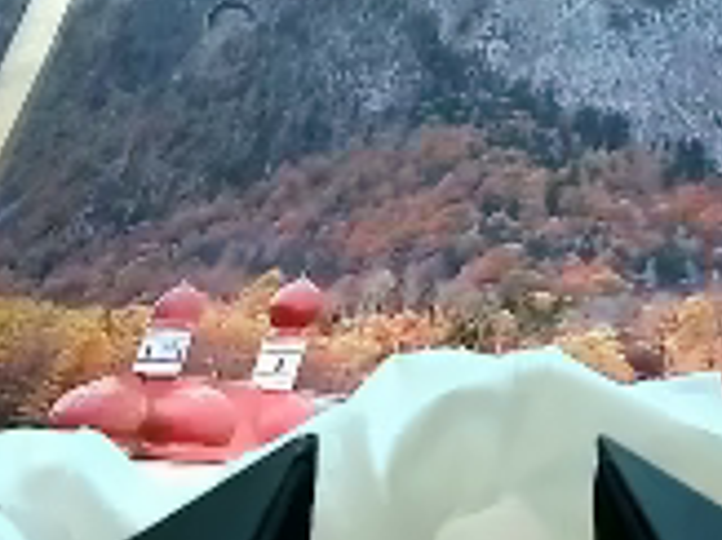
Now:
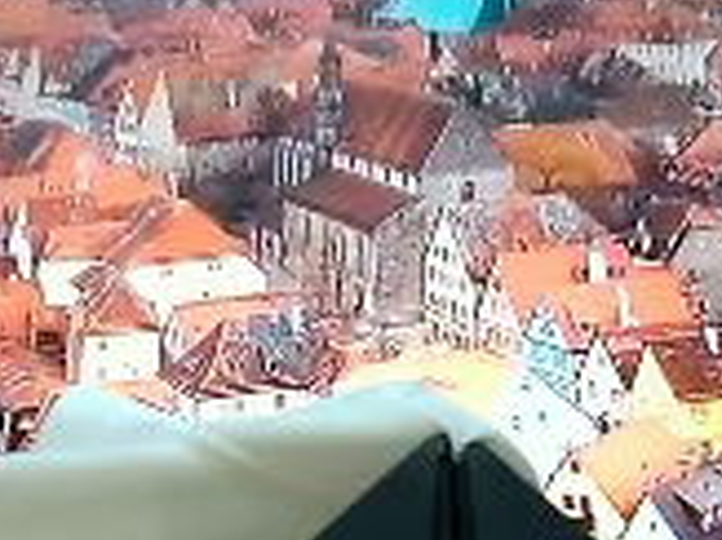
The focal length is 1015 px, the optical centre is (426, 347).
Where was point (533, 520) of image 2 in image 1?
on the gripper
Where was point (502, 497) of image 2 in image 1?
on the gripper
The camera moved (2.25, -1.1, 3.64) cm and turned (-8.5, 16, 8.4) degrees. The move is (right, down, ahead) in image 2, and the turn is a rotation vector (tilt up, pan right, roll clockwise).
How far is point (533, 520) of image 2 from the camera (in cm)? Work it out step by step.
Match in image 1: it moves with the camera, so can't triangulate
Depth ≈ 13.1 cm
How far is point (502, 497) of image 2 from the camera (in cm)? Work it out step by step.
Match in image 1: it moves with the camera, so can't triangulate
Depth ≈ 13.9 cm
